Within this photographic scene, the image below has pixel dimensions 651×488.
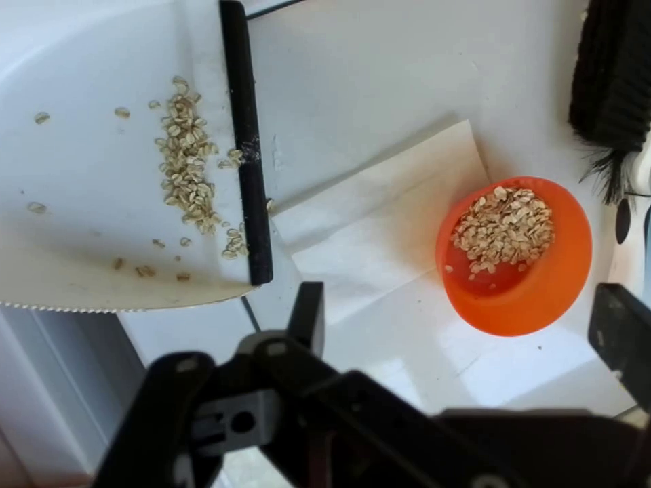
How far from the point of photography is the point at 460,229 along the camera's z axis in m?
0.396

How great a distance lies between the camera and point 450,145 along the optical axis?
387 millimetres

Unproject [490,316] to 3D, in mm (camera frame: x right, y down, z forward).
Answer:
(136, 59, 399)

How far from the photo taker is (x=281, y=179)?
0.376 metres

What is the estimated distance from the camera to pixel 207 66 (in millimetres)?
352

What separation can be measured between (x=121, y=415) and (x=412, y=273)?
262 mm

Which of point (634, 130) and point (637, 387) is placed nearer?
point (637, 387)

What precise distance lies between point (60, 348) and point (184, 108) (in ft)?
0.663

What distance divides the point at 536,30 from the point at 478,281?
205 mm

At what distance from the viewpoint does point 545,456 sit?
8.3 centimetres

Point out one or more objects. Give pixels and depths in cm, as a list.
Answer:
- black-bristled brush (620, 75): 35.6 cm
- white dustpan (80, 169): 34.9 cm
- orange bowl (511, 320): 39.5 cm

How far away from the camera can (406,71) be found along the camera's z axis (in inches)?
14.69

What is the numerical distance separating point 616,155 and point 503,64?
0.407 ft

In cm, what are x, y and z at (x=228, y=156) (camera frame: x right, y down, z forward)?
(-6.9, -6.3, 36.3)

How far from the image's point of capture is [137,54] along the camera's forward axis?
342 millimetres

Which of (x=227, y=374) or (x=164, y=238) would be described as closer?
(x=227, y=374)

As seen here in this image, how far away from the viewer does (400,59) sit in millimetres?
371

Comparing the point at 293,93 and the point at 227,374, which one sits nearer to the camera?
the point at 227,374
